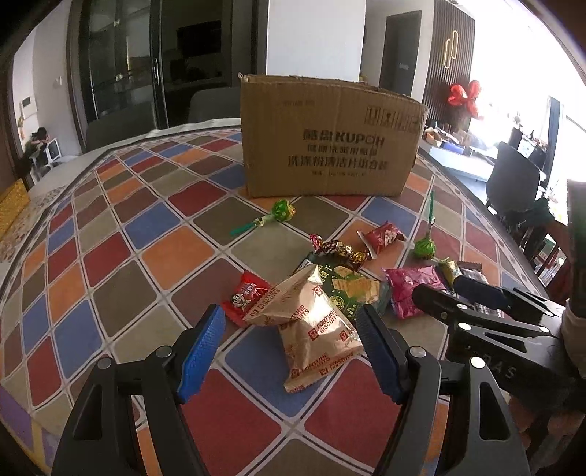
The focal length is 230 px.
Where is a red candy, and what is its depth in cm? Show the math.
Pixel: (251, 288)
Opposite edges: (231, 320), (258, 276)
Apparent size = sqrt((258 - 231)**2 + (320 - 276)**2) = 52 px
Real size ~ 4.2 cm
Distance from the camera = focal length * real size / apparent size = 230 * 4.2 / 52 = 18.6 cm
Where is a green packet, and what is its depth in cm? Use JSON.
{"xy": [347, 288], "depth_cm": 17.9}
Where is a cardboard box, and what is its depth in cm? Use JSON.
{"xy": [314, 136], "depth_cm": 22.8}
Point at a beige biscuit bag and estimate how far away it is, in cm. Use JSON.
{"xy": [318, 336], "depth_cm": 13.0}
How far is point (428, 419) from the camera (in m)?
0.04
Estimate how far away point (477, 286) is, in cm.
14.0
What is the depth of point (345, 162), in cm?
25.8
